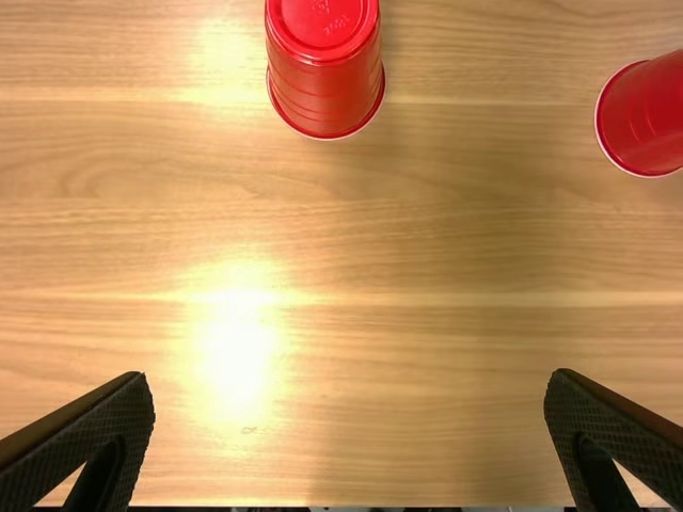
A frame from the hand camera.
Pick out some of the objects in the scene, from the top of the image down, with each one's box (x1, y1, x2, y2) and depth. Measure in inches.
red plastic cup: [266, 0, 385, 140], 9.6 in
red plastic cup: [595, 50, 683, 178], 11.9 in

